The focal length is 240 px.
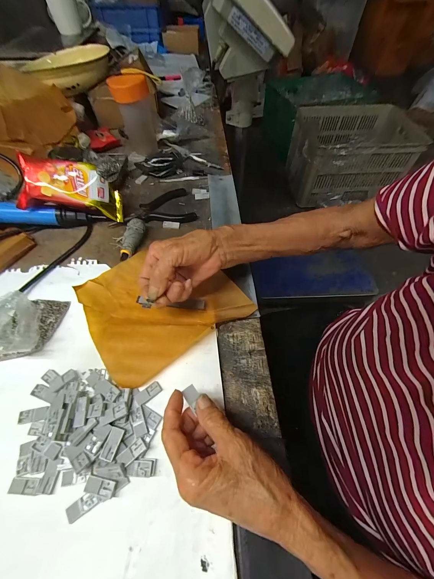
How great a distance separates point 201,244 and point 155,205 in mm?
252

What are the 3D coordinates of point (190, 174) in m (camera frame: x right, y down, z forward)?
(-0.058, -0.250, 0.530)

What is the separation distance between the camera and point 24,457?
0.798 feet

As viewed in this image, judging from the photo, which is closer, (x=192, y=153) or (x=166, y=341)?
(x=166, y=341)

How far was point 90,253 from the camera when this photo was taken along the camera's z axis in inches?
16.02

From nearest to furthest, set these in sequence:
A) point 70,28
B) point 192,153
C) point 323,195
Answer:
point 192,153, point 70,28, point 323,195

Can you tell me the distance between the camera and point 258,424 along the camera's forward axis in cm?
26.0

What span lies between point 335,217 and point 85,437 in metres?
0.387

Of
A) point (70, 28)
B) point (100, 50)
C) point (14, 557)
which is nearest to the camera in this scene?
point (14, 557)

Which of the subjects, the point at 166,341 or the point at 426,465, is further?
the point at 166,341

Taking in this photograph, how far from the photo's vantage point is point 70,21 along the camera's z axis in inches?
36.99

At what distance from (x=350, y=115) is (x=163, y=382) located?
2.015 metres

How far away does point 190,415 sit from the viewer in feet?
0.749

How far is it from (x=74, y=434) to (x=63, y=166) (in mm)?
382

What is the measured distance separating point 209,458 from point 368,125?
2.099m

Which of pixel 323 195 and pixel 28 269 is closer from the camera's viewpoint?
pixel 28 269

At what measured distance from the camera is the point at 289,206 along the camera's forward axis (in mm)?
1496

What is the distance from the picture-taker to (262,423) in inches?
10.28

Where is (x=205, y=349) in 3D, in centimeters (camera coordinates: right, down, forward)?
(-1.4, 7.4, 30.0)

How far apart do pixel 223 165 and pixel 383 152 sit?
1.200m

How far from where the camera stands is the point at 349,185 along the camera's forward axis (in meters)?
1.419

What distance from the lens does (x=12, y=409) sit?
0.270 metres

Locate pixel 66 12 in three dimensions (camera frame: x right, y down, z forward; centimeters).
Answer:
(-56.3, -103.8, 91.2)
